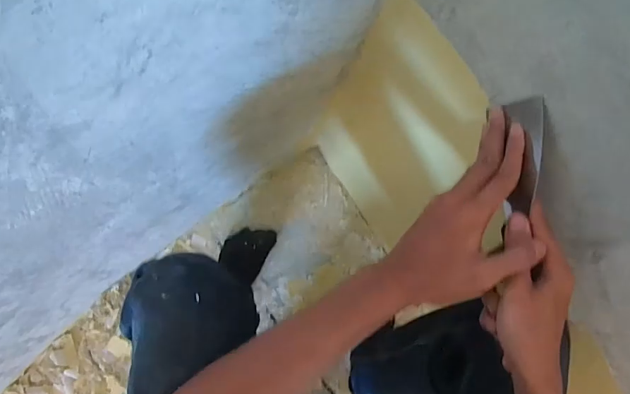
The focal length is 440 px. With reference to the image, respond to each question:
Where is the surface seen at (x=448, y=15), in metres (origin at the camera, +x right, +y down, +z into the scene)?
(0.104, -0.159, 0.336)

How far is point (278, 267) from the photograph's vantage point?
0.86m

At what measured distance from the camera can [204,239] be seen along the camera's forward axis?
0.85 meters

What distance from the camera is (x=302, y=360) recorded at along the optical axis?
0.962 feet

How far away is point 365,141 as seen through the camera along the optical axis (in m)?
0.65

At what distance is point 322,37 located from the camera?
0.42 metres

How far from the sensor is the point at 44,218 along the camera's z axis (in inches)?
13.59

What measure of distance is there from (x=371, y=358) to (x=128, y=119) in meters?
0.57

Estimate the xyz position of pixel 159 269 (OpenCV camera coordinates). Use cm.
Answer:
(-12.7, 5.3, 33.4)

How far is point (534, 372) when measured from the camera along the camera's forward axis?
27.4 cm

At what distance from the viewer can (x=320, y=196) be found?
35.65 inches

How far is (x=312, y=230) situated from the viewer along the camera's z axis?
890 millimetres

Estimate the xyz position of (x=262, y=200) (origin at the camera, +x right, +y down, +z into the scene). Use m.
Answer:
(-0.109, 0.005, 0.898)
